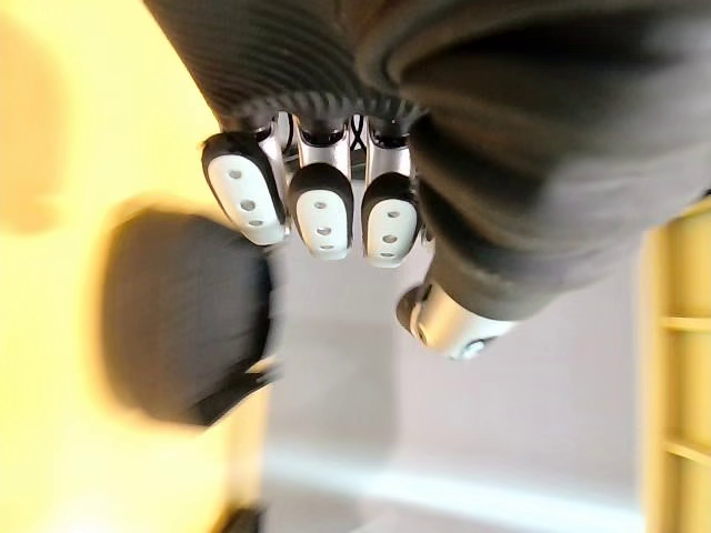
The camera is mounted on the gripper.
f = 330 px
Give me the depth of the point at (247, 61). Estimated at 65mm.
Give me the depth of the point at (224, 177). Estimated at 99mm.
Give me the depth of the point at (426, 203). Estimated at 71mm.
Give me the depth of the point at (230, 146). Estimated at 91mm.
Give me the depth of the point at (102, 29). Estimated at 205mm.
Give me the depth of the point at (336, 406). Estimated at 869mm.
